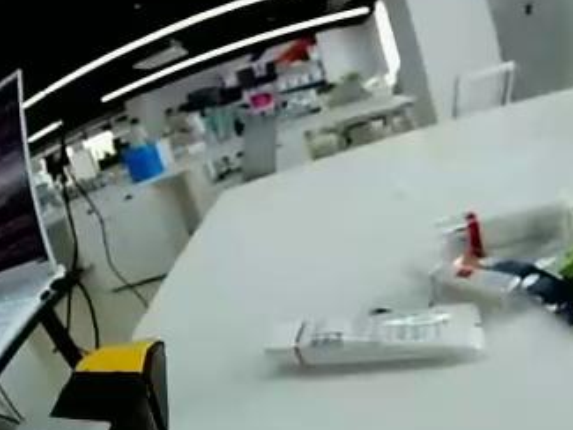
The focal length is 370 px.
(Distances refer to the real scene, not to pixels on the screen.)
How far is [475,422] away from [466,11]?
2.955 m

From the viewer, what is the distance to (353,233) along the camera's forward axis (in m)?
0.554

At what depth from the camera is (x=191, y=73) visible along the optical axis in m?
5.154

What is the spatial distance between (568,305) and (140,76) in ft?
19.308

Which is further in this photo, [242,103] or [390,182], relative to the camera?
[242,103]

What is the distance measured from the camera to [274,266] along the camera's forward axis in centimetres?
54.0

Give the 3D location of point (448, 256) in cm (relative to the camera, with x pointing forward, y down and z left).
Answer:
(39.4, 5.0, -18.2)

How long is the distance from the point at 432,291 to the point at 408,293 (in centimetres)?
2.6

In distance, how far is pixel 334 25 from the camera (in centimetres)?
465.2

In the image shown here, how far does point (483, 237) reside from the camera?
369 mm

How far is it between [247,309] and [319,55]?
4.903 metres

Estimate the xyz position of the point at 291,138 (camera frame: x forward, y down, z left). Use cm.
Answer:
(242.9, -50.1, -2.9)

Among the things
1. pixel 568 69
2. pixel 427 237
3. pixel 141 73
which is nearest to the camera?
pixel 427 237

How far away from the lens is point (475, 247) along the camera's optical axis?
37.4 cm

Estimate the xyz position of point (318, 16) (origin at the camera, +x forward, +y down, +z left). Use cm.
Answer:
(476.5, -279.6, -35.1)

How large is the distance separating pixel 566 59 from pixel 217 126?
441.0cm

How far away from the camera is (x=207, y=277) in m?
0.587

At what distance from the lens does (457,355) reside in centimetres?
25.3

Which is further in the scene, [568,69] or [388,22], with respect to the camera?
[388,22]

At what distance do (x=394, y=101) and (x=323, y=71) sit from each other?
99.20 inches

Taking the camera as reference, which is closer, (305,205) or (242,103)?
(305,205)

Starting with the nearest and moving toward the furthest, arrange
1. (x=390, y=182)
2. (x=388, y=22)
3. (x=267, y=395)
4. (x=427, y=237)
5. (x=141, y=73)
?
(x=267, y=395), (x=427, y=237), (x=390, y=182), (x=388, y=22), (x=141, y=73)

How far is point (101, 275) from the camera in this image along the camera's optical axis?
9.322 ft
